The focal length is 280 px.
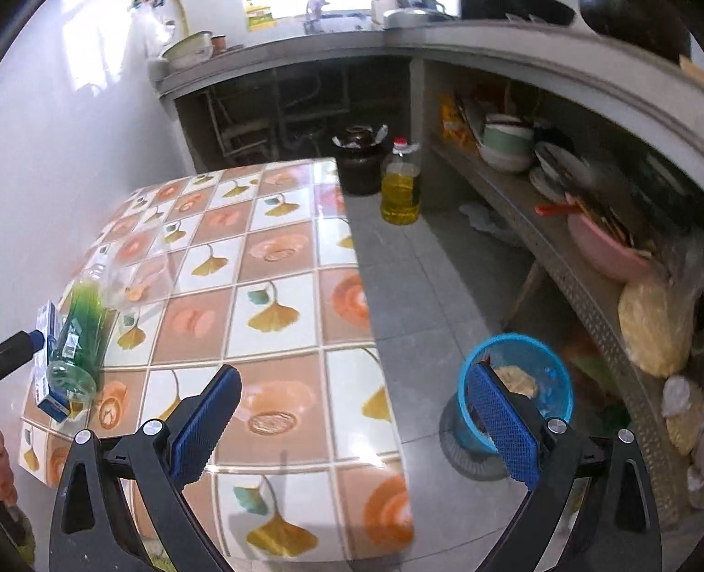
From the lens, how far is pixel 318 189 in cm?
42.9

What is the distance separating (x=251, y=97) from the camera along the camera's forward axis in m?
1.203

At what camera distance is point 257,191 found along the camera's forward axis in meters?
0.451

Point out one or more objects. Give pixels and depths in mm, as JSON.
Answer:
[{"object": "shelf", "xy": [555, 259], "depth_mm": 459}, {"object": "dark jar", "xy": [360, 161], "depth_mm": 1142}, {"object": "grey floor", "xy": [422, 282], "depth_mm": 913}, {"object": "blue basket", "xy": [546, 356], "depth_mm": 471}]

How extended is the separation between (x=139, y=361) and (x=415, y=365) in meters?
0.642

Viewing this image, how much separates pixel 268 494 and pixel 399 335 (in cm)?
66.2

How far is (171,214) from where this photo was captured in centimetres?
45.3

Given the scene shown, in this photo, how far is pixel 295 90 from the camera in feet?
3.676

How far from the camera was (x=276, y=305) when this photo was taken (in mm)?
277

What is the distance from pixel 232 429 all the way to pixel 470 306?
79.1 centimetres

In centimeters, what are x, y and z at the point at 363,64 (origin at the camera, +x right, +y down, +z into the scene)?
(4.8, -104.2, 102.5)

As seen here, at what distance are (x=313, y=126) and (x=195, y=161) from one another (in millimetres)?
617

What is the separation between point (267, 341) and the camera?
0.248m

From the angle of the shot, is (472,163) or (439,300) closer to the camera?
(472,163)

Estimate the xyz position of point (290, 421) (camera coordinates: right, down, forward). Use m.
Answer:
(-0.048, 0.103, 0.195)

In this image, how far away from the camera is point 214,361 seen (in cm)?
23.7

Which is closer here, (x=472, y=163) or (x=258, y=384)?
(x=258, y=384)

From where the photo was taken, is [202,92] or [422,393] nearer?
[422,393]
